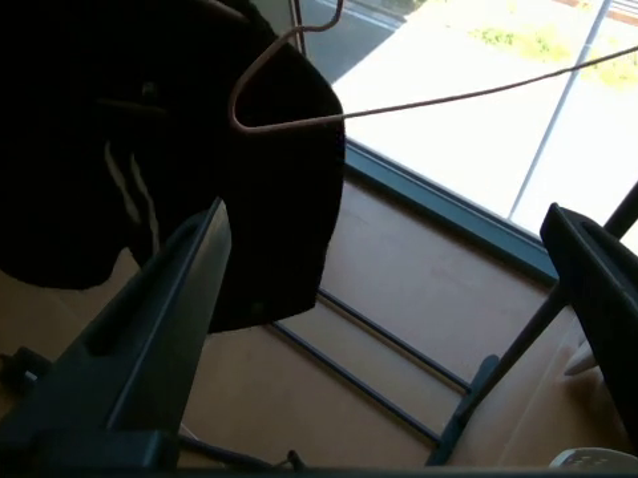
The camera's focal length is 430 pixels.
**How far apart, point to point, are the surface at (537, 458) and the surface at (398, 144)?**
102.7 cm

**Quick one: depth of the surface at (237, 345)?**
128.3 cm

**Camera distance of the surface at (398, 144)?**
148.5 cm

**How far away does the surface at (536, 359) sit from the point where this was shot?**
114.9 cm

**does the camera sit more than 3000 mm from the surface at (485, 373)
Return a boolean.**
false

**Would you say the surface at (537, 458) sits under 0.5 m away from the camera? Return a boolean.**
false

